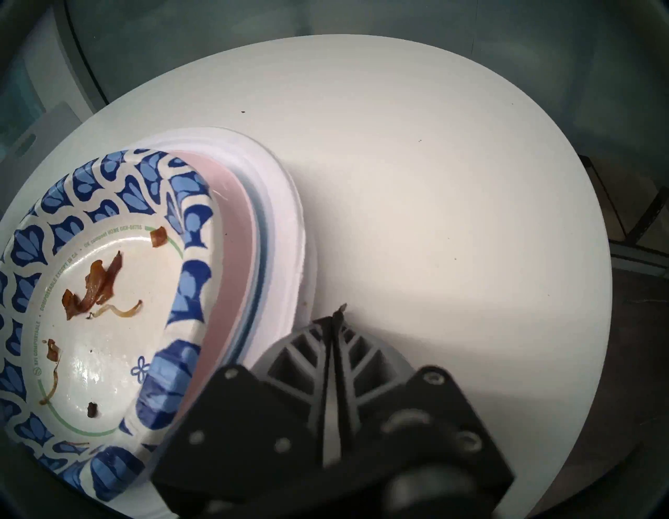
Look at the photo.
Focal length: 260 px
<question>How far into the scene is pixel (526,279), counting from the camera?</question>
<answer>5.2 in.</answer>
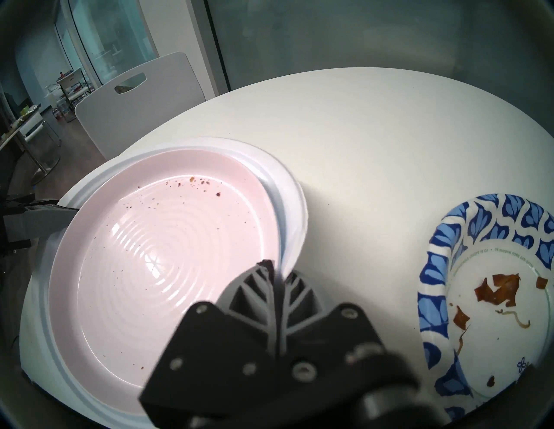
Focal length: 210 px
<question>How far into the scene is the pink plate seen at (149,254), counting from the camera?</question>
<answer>6.2 in.</answer>
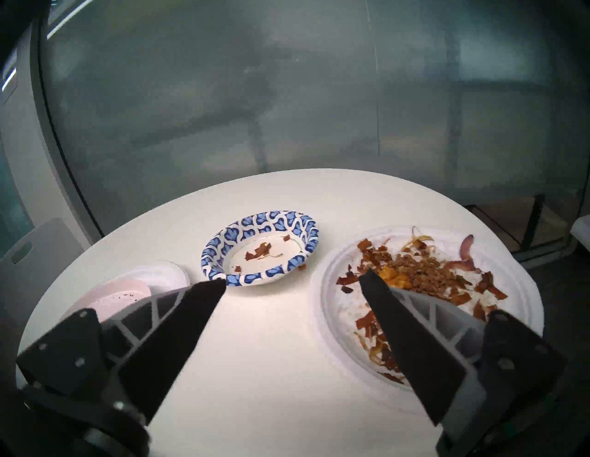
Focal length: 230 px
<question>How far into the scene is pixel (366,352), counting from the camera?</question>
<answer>8.0 in.</answer>
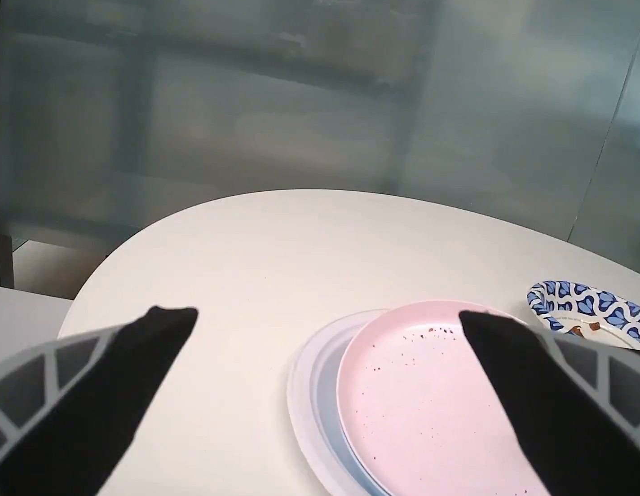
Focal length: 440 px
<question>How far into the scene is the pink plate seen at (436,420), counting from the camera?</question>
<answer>12.8 in.</answer>
